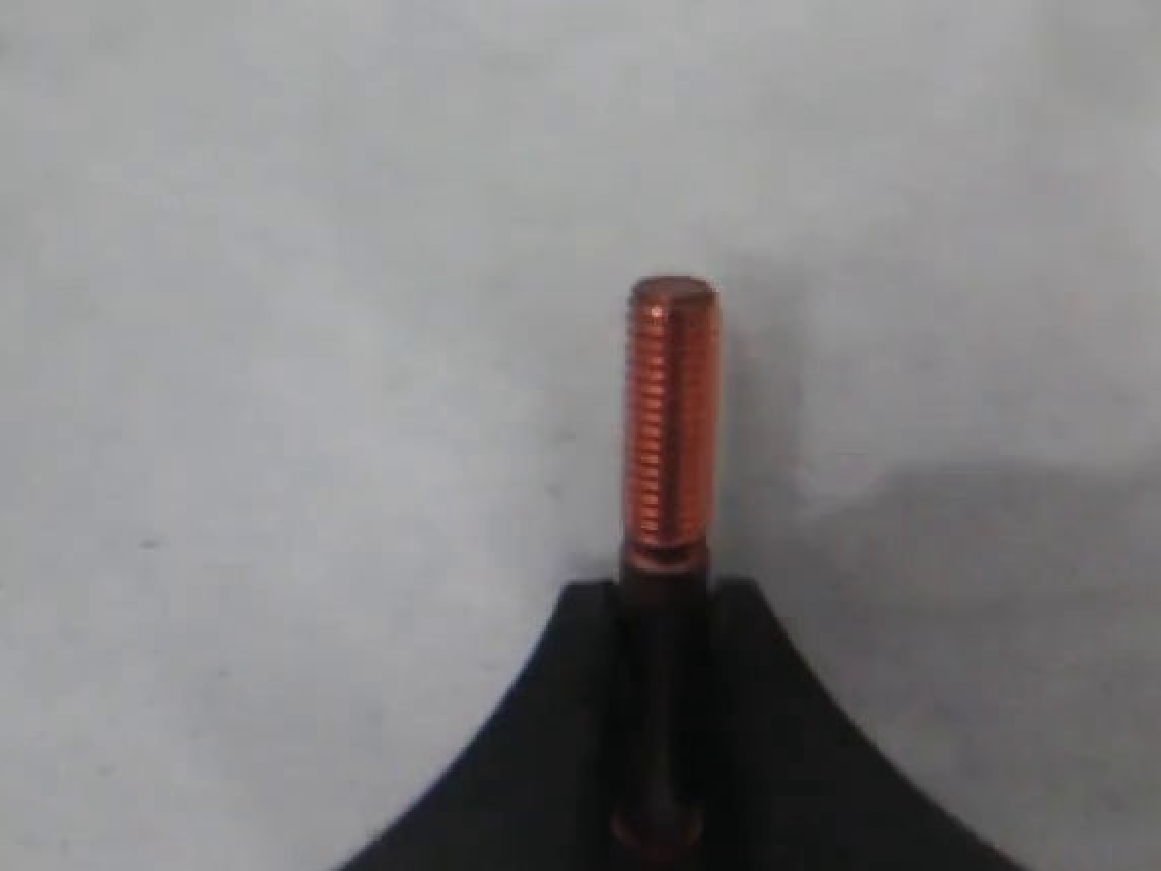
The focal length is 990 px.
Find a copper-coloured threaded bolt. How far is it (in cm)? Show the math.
Position in the image: (670, 449)
Opposite edges: (667, 568), (675, 278)
Apparent size = √((675 − 667)² + (568 − 278)²) = 290 px
Real size ≈ 3.0 cm
Depth = focal length × real size ÷ apparent size = 990 × 3.0 ÷ 290 = 10.2 cm
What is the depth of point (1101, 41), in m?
0.094
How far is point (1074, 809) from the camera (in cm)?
12.7
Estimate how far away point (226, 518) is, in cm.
14.4
